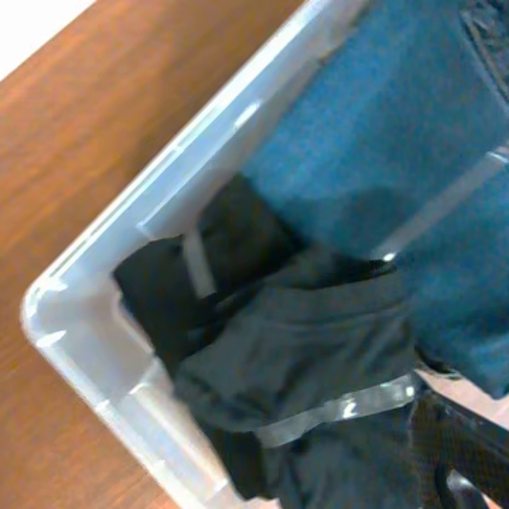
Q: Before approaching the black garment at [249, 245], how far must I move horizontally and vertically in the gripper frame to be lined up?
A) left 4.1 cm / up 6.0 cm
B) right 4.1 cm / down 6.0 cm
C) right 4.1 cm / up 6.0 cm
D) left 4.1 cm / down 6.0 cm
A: B
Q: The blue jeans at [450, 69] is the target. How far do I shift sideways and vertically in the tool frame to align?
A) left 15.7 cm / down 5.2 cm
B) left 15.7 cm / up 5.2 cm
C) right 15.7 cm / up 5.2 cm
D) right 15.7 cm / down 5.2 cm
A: C
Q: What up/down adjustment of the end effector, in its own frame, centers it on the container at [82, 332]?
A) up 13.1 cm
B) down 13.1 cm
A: B
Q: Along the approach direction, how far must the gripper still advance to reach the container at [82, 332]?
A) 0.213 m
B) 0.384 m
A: A
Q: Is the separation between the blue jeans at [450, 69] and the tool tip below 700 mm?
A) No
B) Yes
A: B
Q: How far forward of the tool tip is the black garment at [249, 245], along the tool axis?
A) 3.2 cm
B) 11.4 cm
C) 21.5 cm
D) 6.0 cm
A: C
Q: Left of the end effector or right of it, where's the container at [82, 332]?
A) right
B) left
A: B
